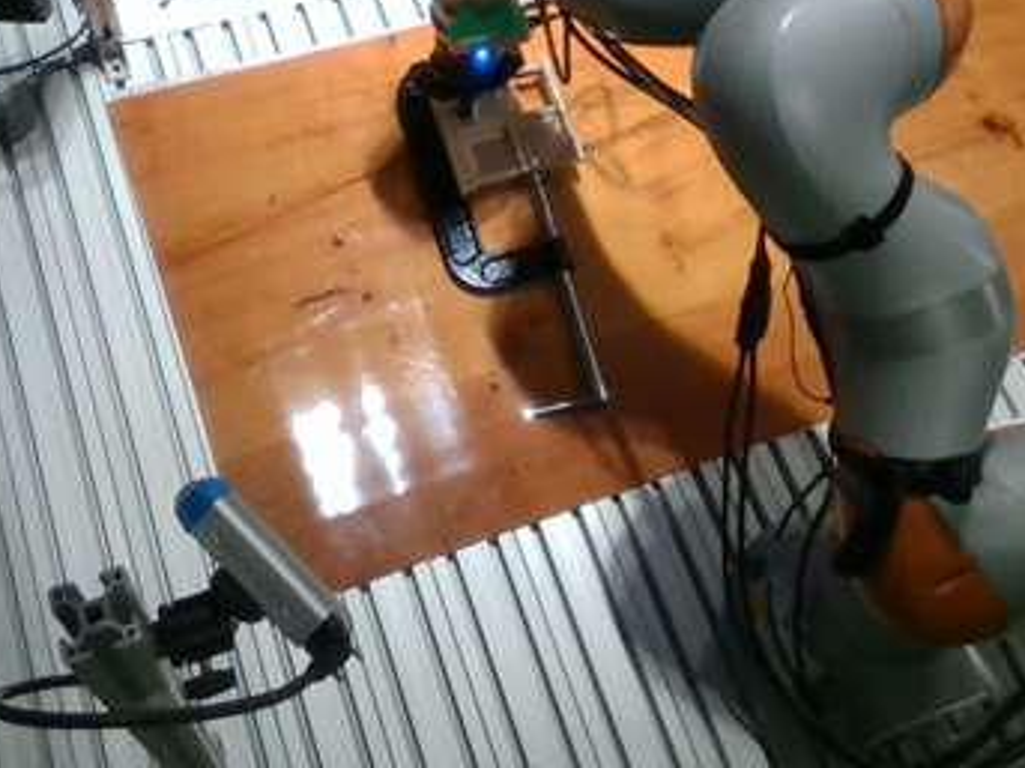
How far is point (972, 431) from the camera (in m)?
0.943
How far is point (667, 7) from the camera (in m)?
1.015
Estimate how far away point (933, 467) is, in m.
0.941
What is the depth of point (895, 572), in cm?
95.4
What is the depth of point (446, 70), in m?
1.431
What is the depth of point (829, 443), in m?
1.007
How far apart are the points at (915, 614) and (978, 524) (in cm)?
7.8
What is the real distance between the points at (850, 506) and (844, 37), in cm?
34.2
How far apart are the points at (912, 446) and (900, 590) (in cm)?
10.4
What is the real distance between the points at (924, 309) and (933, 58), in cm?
17.0
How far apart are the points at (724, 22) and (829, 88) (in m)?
0.086
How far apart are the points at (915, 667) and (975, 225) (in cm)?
32.2
